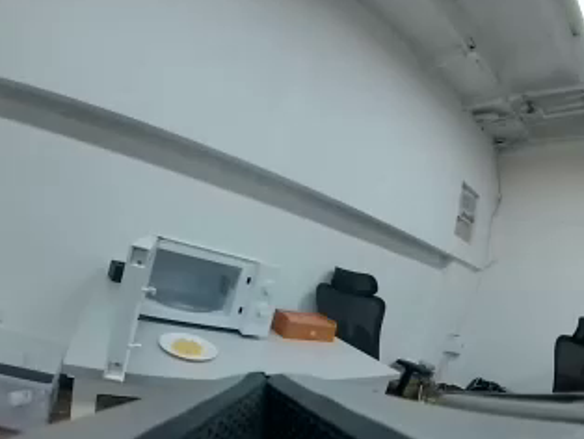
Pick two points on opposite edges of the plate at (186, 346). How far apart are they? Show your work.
Actual size ~ 15.5 cm
Edge pixels: (158, 342), (217, 351)
Size in the image = sqrt((217 - 158)**2 + (351 - 342)**2) = 60 px
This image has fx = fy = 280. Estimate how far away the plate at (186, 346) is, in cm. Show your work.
Distance = focal length * actual size / size in the image = 280 * 15.5 / 60 = 72.3 cm
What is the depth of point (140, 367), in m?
0.525
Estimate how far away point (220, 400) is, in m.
0.086
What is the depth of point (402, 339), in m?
2.389
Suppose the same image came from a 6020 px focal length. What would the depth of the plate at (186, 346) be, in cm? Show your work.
Distance = focal length * actual size / size in the image = 6020 * 15.5 / 60 = 1555.2 cm
